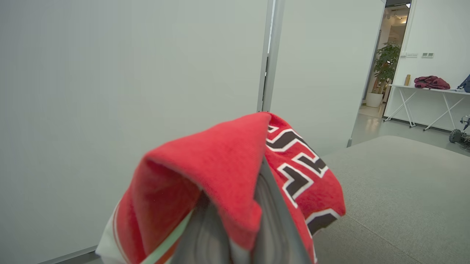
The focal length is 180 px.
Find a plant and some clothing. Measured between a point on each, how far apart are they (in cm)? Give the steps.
Plant: at (389, 52), depth ≈ 378.1 cm
Clothing: at (431, 81), depth ≈ 284.6 cm
Offset in the image plane ≈ 86.7 cm
Depth offset = 378.1 - 284.6 = 93.5 cm
Distance = √(offset in the image plane² + depth offset²) = √(86.7² + 93.5²) = 127.5 cm
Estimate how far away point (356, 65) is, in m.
1.157
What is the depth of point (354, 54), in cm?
110.7
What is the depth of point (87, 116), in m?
0.462
